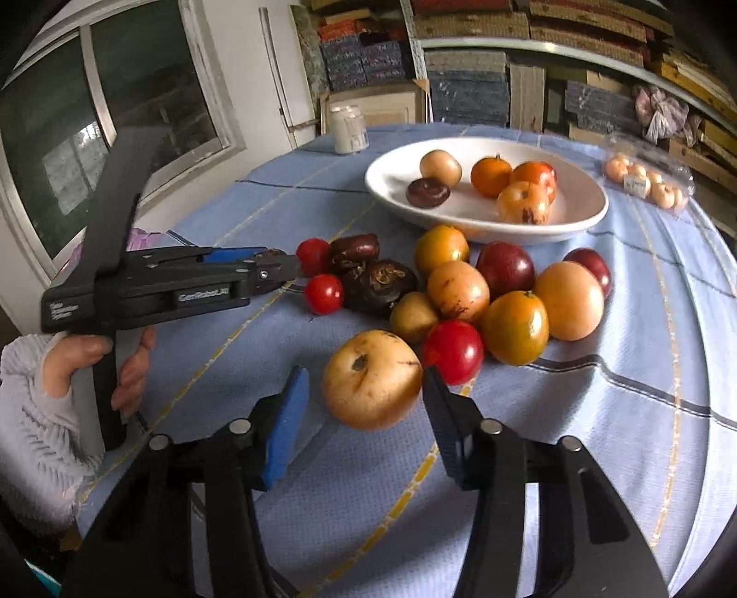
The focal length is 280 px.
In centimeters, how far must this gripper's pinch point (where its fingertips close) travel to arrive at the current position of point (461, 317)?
5.8

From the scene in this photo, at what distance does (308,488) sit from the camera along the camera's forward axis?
0.373 feet

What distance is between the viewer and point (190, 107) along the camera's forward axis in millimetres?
982

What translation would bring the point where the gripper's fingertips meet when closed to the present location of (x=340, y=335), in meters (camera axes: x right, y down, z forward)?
(-0.016, -0.016, 0.049)

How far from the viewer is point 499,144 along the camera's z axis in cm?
31.5

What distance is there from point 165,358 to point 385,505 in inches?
7.97

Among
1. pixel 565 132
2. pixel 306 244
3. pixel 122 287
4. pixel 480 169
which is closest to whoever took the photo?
pixel 122 287

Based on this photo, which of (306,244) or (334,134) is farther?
(334,134)

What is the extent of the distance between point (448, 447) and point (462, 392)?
2.53 inches

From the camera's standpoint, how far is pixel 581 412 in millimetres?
105

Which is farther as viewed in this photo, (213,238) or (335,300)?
(213,238)

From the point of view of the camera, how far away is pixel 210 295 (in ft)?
0.413

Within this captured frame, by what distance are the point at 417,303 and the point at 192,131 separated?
5.197 ft

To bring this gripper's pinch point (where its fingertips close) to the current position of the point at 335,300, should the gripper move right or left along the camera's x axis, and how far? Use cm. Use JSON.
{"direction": "left", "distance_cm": 2.0}

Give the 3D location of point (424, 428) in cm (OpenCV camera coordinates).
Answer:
(3.0, 6.1, 12.7)

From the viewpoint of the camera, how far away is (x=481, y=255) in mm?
163

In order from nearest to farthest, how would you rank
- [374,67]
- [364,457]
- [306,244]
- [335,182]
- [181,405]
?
[364,457]
[181,405]
[306,244]
[335,182]
[374,67]

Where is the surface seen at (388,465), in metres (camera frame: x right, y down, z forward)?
(0.011, 0.076, 0.117)

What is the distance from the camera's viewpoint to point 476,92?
3.198ft

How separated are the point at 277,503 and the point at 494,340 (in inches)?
5.34

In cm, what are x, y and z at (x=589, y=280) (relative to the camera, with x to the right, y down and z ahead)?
(12.5, -1.2, 12.0)

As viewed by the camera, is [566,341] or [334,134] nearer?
[566,341]

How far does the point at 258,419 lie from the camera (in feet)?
0.268

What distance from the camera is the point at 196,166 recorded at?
1.055m

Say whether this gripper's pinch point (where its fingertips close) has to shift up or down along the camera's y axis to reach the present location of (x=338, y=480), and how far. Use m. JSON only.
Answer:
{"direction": "down", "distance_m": 0.048}

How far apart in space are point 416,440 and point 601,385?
0.352ft

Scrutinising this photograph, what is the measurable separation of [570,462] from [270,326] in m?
0.192
